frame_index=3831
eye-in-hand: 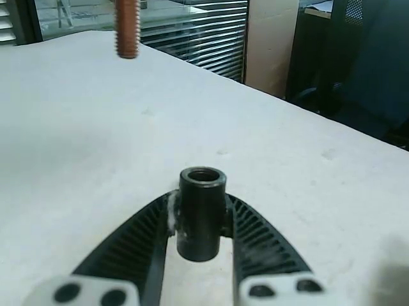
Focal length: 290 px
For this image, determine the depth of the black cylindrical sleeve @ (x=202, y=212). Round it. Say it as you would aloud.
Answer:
Twelve centimetres
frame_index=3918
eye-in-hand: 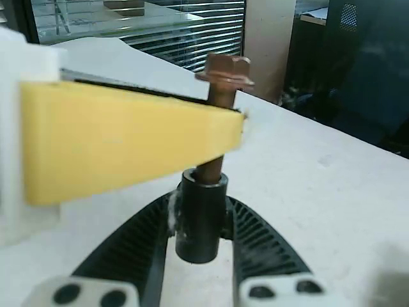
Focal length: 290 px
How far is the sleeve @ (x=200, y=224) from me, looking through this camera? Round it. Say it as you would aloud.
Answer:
Twelve centimetres
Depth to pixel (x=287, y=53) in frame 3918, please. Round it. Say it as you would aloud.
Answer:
One hundred fifty-three centimetres
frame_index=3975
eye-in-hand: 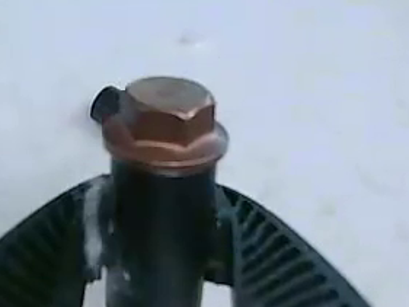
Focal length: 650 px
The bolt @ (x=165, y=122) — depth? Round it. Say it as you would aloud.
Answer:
Eleven centimetres
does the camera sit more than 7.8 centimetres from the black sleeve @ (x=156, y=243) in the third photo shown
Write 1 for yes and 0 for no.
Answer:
1
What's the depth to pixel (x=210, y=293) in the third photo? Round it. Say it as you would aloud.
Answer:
Twenty-four centimetres
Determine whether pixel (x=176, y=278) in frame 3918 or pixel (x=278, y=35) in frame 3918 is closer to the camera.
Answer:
Pixel (x=176, y=278) in frame 3918
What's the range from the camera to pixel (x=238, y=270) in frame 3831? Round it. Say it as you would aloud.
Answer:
Nine centimetres
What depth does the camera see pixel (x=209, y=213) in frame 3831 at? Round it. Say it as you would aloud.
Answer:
Twelve centimetres
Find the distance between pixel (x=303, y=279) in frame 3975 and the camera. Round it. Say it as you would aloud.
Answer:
Eleven centimetres
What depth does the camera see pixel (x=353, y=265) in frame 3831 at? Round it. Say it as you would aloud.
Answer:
Twenty-five centimetres
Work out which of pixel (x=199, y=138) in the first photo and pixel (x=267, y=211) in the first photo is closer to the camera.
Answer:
Pixel (x=267, y=211) in the first photo
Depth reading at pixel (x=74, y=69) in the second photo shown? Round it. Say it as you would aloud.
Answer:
Fifty-three centimetres
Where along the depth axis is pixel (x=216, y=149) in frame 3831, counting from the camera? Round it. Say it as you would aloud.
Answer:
Thirty-six centimetres
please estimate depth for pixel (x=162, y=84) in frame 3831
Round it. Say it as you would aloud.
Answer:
Forty-nine centimetres
